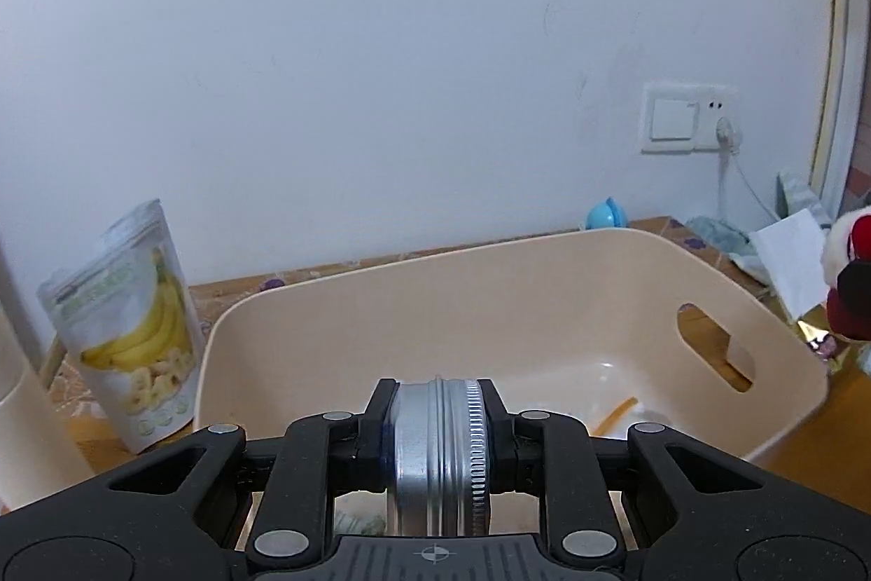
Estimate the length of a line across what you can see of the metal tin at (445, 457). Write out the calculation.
Actual size ≈ 1.9 cm
Edges: (393, 458), (490, 457)
Size in pixels = √((490 − 393)² + (458 − 457)²) = 97 px
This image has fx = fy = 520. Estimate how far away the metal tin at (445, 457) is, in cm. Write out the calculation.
Depth = focal length × actual size / size in pixels = 520 × 1.9 / 97 = 10.2 cm
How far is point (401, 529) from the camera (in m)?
0.10
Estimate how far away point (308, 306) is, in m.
0.31
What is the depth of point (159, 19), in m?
0.41
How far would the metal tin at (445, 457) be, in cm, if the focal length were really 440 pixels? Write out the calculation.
Depth = focal length × actual size / size in pixels = 440 × 1.9 / 97 = 8.6 cm
